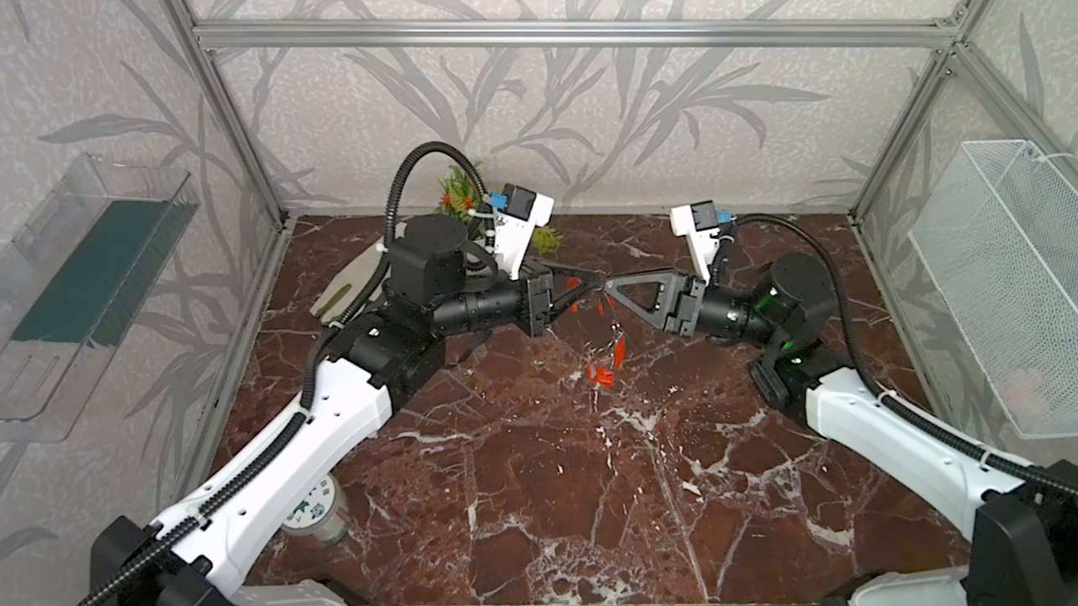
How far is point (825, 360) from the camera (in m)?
0.627
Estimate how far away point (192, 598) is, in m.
0.382
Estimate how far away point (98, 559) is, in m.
0.409
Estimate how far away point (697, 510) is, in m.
0.867
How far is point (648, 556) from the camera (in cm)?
82.8
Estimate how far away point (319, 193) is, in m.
1.249
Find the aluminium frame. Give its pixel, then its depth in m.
(953, 38), 0.967 m
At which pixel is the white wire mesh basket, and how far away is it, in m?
(1071, 331), 0.641 m
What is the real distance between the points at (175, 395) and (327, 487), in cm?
33.6
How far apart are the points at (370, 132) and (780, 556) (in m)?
0.961
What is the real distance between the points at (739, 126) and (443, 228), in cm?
77.6
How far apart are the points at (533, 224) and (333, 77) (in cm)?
62.2
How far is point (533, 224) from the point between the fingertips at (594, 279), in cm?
10.5
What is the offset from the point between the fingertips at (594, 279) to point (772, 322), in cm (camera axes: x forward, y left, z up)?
-4.7, -17.9, -4.3
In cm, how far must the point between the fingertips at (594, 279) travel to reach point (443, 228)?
19.5
